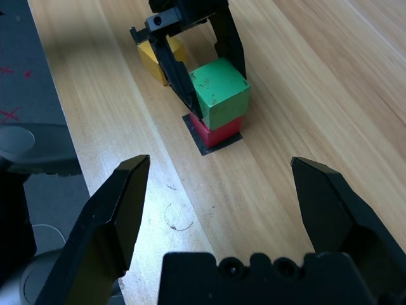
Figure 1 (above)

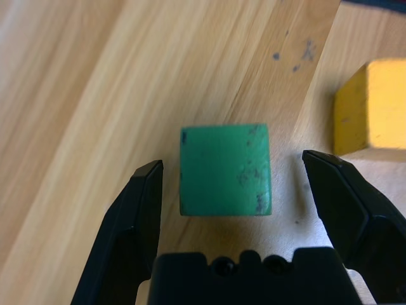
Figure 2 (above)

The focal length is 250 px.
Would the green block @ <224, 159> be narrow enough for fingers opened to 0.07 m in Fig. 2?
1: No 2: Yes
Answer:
2
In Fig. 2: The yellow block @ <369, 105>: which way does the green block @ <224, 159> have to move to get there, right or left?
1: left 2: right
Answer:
2
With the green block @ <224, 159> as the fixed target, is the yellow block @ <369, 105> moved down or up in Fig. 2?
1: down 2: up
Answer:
1
